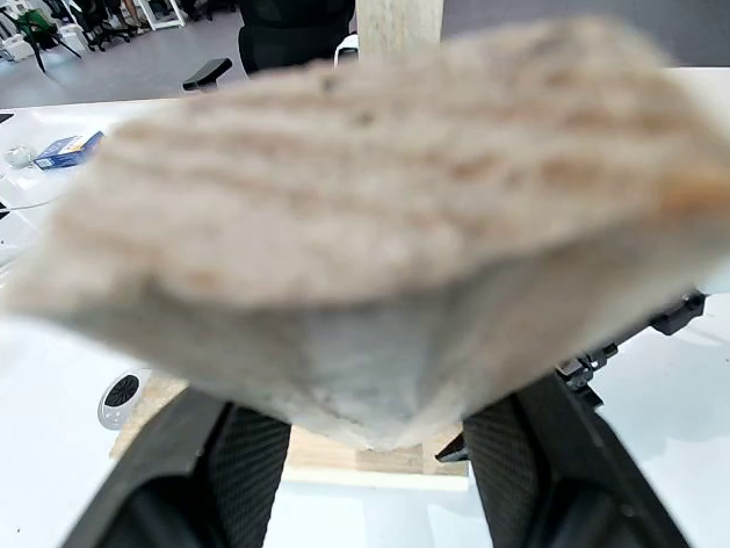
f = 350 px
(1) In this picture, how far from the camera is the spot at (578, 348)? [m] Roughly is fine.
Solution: 0.06 metres.
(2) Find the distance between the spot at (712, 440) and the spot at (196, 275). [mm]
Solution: 285 millimetres.
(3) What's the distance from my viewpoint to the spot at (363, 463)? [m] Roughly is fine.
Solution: 0.21 metres.
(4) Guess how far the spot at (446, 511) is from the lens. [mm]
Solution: 188 millimetres.
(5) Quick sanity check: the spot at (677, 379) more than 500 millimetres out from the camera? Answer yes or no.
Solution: No.
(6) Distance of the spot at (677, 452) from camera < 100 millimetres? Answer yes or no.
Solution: No.
